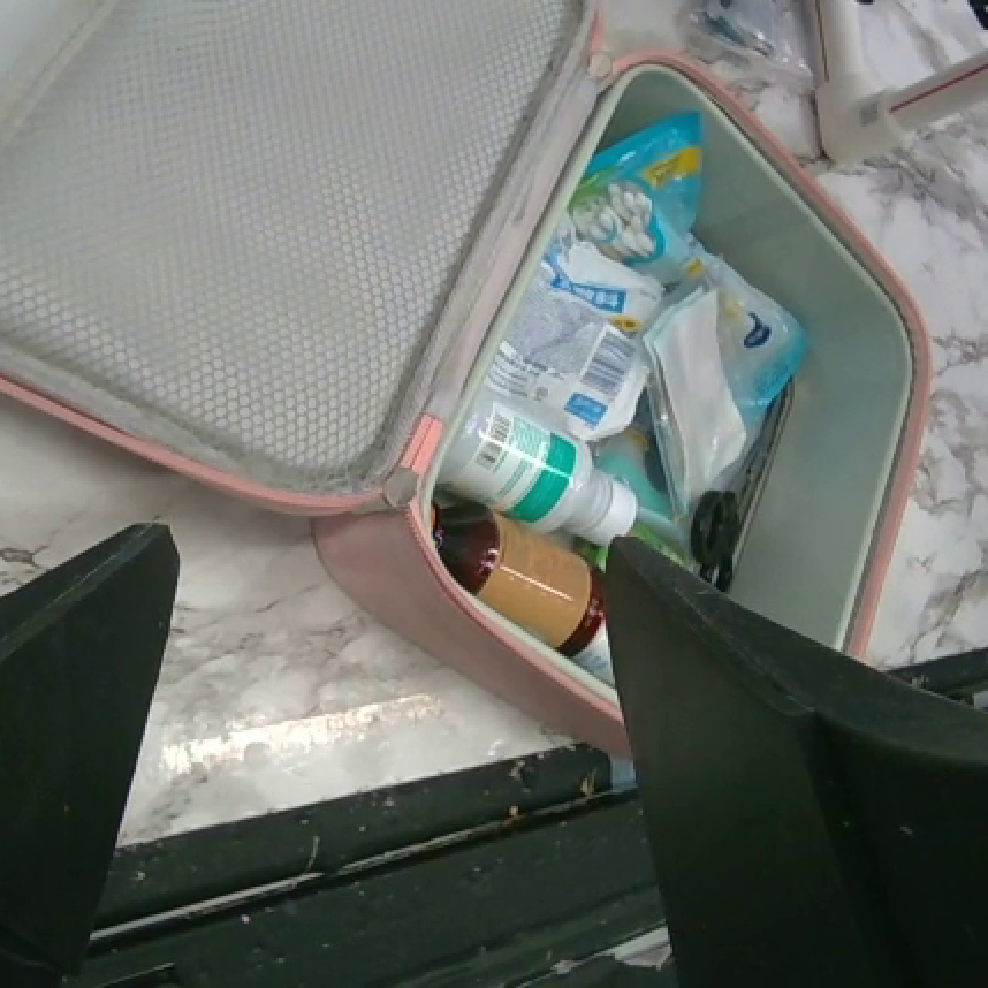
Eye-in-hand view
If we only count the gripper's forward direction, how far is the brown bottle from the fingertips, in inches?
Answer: 4
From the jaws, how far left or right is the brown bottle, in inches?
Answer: right by 2
